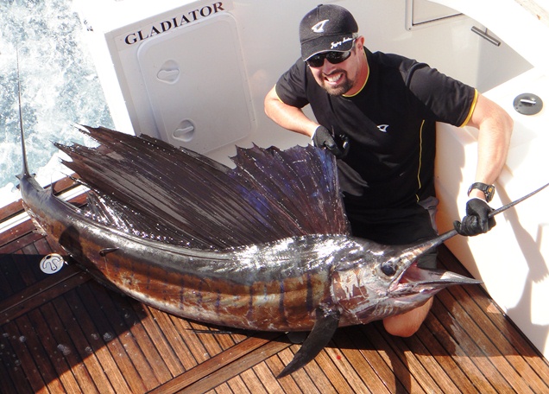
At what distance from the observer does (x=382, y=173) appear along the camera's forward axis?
261 cm

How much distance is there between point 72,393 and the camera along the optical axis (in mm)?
2502

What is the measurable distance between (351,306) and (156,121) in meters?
1.28

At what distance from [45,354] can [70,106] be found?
2.33 m

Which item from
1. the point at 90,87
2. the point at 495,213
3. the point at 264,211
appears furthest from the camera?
the point at 90,87

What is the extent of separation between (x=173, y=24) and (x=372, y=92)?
901 mm

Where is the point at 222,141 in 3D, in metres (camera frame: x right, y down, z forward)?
(-0.25, -0.27, 3.22)

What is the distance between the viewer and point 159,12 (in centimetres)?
272

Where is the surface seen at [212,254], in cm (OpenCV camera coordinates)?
(-23, 21, 245)

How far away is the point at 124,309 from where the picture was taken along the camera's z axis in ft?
9.03

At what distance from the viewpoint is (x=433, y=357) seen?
252 centimetres

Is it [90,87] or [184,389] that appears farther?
[90,87]

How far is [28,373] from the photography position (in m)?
2.57

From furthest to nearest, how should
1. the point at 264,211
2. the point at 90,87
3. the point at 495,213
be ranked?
the point at 90,87, the point at 264,211, the point at 495,213

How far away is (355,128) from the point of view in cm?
254

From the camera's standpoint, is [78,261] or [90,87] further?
[90,87]

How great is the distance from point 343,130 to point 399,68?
1.04ft

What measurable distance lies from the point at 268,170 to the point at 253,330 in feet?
2.09

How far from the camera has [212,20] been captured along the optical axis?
2.83 metres

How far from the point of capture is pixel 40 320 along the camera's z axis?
274 cm

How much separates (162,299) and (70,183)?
98cm

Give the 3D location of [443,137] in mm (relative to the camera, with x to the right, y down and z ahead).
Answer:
(650, -228, 2574)

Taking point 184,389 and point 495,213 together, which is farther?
point 184,389
